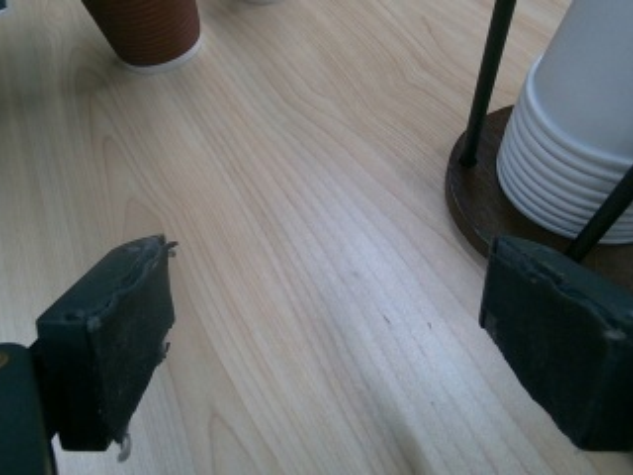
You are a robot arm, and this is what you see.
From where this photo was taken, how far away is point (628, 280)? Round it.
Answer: 0.17 meters
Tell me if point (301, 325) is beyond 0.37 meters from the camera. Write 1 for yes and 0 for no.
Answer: 0
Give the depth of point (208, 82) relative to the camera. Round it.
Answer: 0.28 meters
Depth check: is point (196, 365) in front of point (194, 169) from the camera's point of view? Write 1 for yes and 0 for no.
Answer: 1
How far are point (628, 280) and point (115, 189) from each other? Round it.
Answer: 0.25 meters
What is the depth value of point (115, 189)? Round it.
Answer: 0.24 meters
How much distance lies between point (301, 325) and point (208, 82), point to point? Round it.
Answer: 0.18 meters
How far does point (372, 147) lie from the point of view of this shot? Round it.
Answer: 0.24 meters
